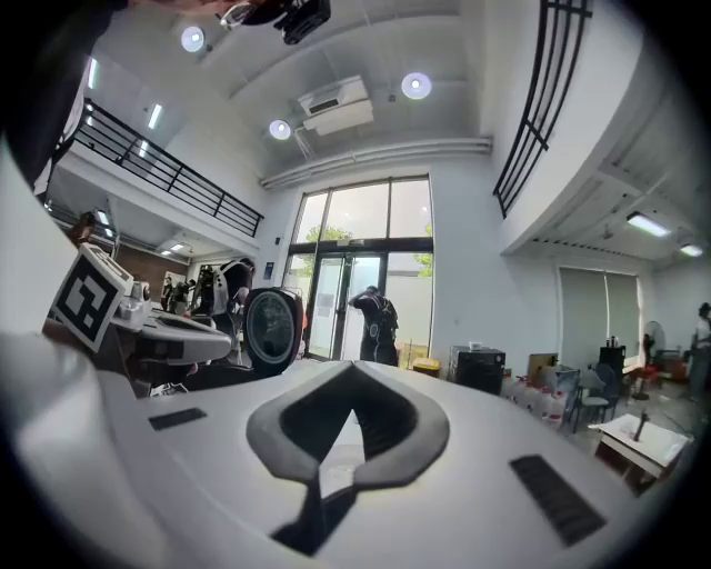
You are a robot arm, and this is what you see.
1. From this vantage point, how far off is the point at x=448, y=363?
About 2173 mm from the camera.
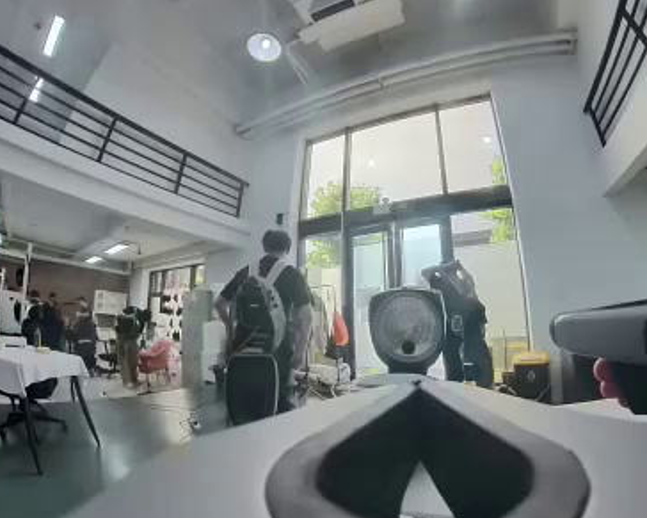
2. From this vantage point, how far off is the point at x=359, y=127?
About 4539 mm from the camera.
